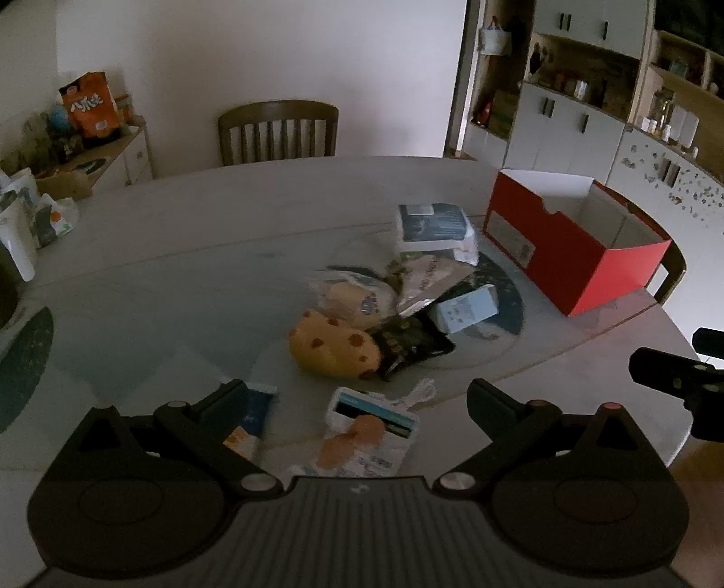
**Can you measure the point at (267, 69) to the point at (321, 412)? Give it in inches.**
Roughly 47.5in.

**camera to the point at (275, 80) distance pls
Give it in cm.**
102.6cm.

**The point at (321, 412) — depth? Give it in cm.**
About 26.5cm from the camera.

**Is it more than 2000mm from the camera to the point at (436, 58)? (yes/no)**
No

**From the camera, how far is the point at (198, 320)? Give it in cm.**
Around 32.4cm.

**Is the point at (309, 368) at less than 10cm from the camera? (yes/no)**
No

